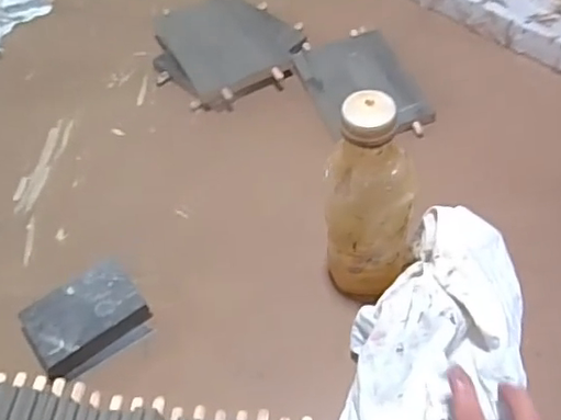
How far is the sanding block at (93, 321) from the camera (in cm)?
57.8
